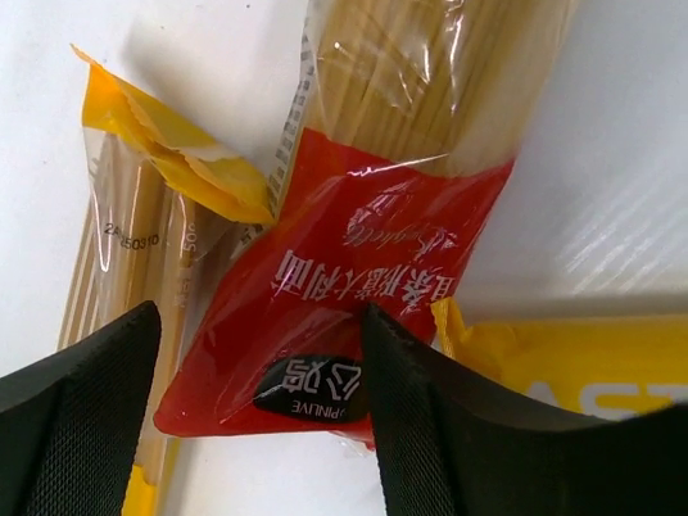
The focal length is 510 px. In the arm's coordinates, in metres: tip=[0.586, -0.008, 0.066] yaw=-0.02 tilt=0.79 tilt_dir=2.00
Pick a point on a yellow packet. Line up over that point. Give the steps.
Yellow packet: pixel (195, 164)
Spot straight below the gripper: (256, 310)
Error right in the image ≈ -0.022 m
Error up in the image ≈ 0.042 m
Image right, in the arm's axes = (cos(yaw), sin(yaw)) = (cos(-0.02), sin(-0.02)) = (1.000, -0.020)
Image up, in the arm's axes = (-sin(yaw), cos(yaw)) = (0.020, 1.000)
Move = error right * image right + error up * image up = -0.022 * (1.000, -0.020) + 0.042 * (0.020, 1.000) = (-0.021, 0.042) m
New position = tip + move = (0.586, -0.008) + (-0.021, 0.042) = (0.565, 0.034) m
Length of the move = sqrt((-0.021)^2 + 0.042^2) = 0.047 m
Lined up to begin with (within 0.02 m)? 0.047 >= 0.02, so no
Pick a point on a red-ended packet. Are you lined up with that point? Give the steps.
Red-ended packet: pixel (415, 87)
Spot straight below the gripper: (256, 310)
Error right in the image ≈ 0.042 m
Error up in the image ≈ 0.062 m
Image right, in the arm's axes = (cos(yaw), sin(yaw)) = (cos(-0.02), sin(-0.02)) = (1.000, -0.020)
Image up, in the arm's axes = (-sin(yaw), cos(yaw)) = (0.020, 1.000)
Move = error right * image right + error up * image up = 0.042 * (1.000, -0.020) + 0.062 * (0.020, 1.000) = (0.043, 0.061) m
New position = tip + move = (0.586, -0.008) + (0.043, 0.061) = (0.629, 0.053) m
Length of the move = sqrt(0.043^2 + 0.061^2) = 0.075 m
Lined up (within 0.02 m)? 0.075 >= 0.02, so no
